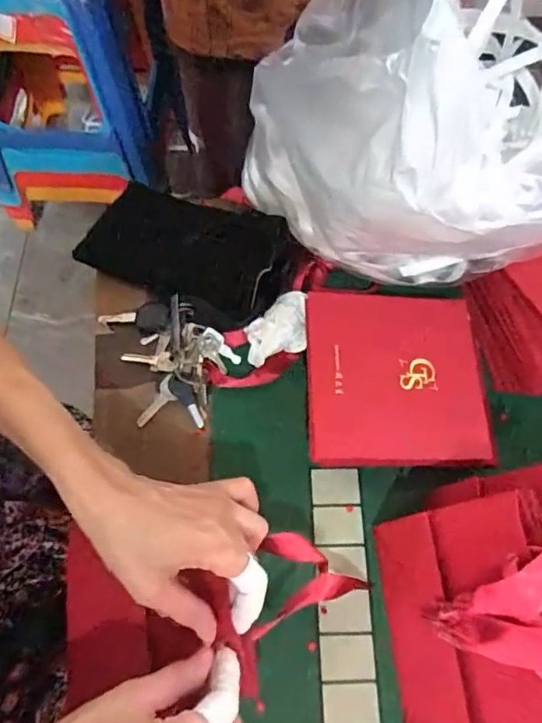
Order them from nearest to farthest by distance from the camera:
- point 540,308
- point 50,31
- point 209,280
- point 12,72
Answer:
point 540,308, point 209,280, point 50,31, point 12,72

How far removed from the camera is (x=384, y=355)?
43.4cm

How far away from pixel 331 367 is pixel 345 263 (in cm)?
8.6

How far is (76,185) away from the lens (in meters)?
0.999

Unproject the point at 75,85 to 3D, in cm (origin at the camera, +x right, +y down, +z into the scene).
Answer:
(-43.2, -60.9, 117.4)

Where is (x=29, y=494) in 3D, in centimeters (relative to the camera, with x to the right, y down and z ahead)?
(-21.0, 11.6, 46.4)

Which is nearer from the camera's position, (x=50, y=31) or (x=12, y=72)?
(x=50, y=31)

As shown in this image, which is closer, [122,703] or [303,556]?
[122,703]

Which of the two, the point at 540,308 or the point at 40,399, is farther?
the point at 540,308

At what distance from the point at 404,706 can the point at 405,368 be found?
243 millimetres

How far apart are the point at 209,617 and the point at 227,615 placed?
0.016 m

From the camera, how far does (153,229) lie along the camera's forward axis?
504mm

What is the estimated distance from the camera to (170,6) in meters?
0.417

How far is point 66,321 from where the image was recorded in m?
1.049

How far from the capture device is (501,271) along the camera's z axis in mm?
440

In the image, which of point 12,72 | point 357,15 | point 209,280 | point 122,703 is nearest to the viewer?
point 122,703

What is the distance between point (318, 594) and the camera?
373 millimetres

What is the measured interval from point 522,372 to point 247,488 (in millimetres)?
250

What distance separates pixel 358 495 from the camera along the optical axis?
43.8 cm

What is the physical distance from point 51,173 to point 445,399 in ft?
2.852

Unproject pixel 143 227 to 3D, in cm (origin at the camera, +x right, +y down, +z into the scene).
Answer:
(-12.0, -12.6, 50.2)

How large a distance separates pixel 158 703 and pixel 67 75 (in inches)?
48.29

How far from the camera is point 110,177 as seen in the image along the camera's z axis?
38.70 inches
